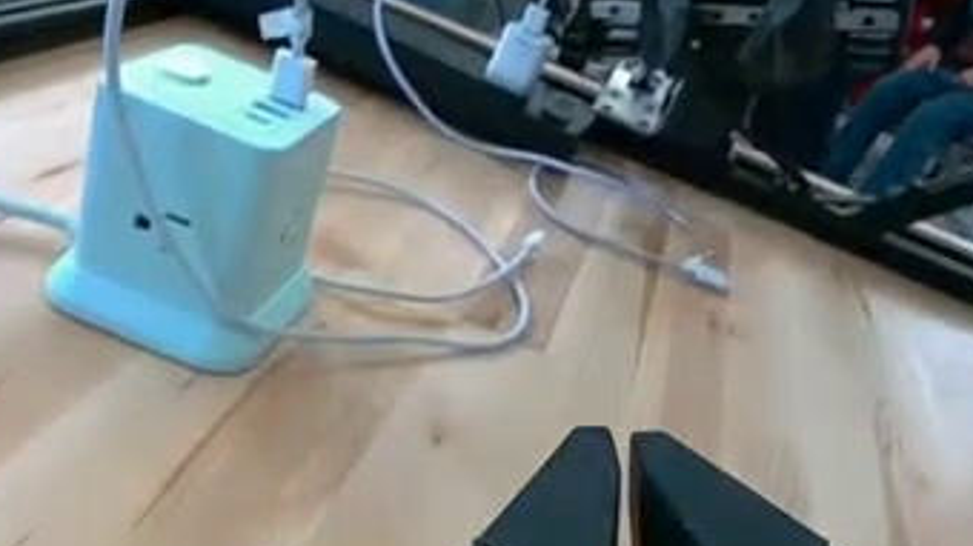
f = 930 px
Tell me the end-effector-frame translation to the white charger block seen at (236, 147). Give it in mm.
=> Left 108 mm / up 2 mm / forward 200 mm.
